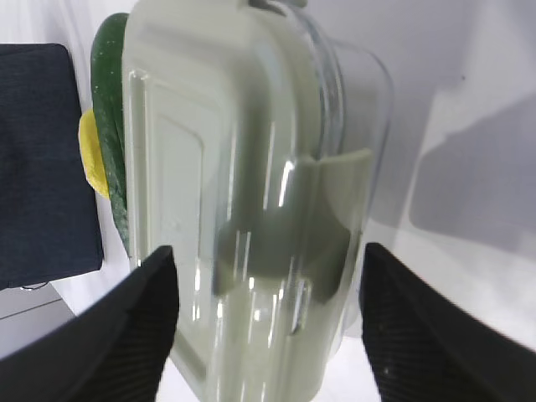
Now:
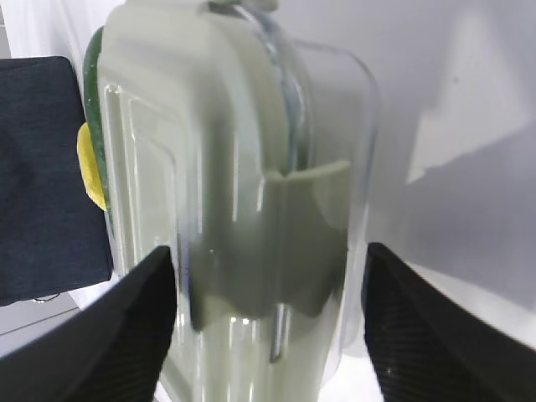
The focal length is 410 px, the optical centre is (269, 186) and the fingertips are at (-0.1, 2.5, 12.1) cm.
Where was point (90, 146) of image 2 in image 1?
[95, 133]
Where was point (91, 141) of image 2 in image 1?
[96, 128]
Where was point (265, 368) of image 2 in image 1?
[284, 340]
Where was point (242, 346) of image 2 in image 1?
[262, 318]
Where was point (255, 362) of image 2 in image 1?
[275, 333]
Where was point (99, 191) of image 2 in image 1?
[100, 178]
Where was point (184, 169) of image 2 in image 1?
[216, 153]
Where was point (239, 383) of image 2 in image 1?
[256, 353]
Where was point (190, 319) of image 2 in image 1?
[211, 296]
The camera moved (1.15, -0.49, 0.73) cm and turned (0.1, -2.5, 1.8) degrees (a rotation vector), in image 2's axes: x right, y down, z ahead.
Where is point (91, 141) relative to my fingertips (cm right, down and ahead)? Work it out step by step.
In image 1: (96, 128)
Lens distortion: small
With the camera's turn undone = (96, 128) rotated by (-0.1, 2.5, -1.8) degrees = (115, 135)
Parallax in x = 115 - 91 = 24 px
Pixels from centre = 115 - 269 = -154 px
Depth = (focal length × move right - pixels from centre × move ahead) / parallax = (410 × 1.15 - (-154) × 0.73) / 24 = (471.5 - (-112.42)) / 24 = 583.92 / 24 = 24.3 cm
Right of the camera = (x - centre x) × depth / focal length = (91 - 269) × 24.3 / 410 = -10.5 cm
Down from the camera = (y - centre y) × depth / focal length = (141 - 186) × 24.3 / 410 = -2.7 cm
From the fingertips = (right, down, depth) - fingertips = (-10.5, -2.7, 24.3) - (-0.1, 2.5, 12.1) = (-10.4, -5.2, 12.2) cm
Would closing now pinch that exact spot? no
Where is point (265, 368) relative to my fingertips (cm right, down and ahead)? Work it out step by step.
In image 1: (284, 340)
Lens distortion: small
With the camera's turn undone = (284, 340) rotated by (-0.1, 2.5, -1.8) degrees = (307, 340)
Parallax in x = 307 - 265 = 42 px
Pixels from centre = 307 - 269 = 38 px
Depth = (focal length × move right - pixels from centre × move ahead) / parallax = (410 × 1.15 - 38 × 0.73) / 42 = (471.5 - 27.74) / 42 = 443.76 / 42 = 10.6 cm
Right of the camera = (x - centre x) × depth / focal length = (265 - 269) × 10.6 / 410 = -0.1 cm
Down from the camera = (y - centre y) × depth / focal length = (368 - 186) × 10.6 / 410 = 4.7 cm
From the fingertips = (right, down, depth) - fingertips = (-0.1, 4.7, 10.6) - (-0.1, 2.5, 12.1) = (0.0, 2.2, -1.5) cm
Would closing now pinch that exact spot? maybe
